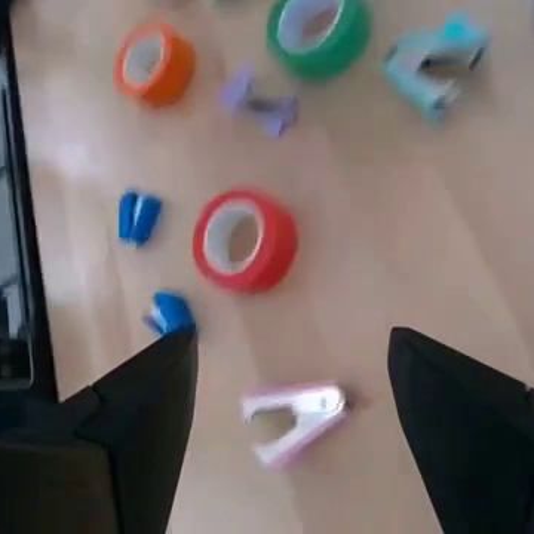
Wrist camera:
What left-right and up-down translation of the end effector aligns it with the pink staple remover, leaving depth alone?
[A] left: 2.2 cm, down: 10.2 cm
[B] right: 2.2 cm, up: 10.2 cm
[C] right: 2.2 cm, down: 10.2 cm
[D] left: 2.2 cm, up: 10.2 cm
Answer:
[C]
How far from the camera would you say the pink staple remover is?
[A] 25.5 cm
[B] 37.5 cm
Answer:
[A]
